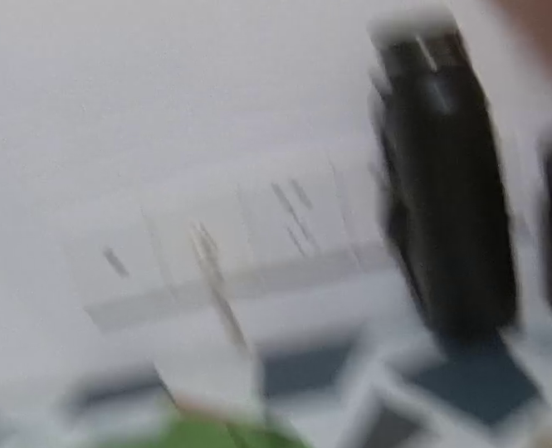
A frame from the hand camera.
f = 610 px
Q1. distance from camera to the point at (265, 416)?
A1. 0.438 m.

Q2. distance from camera to the point at (144, 71)?
A2. 0.534 m.

Q3. distance from camera to the point at (520, 367)?
A3. 0.426 m.

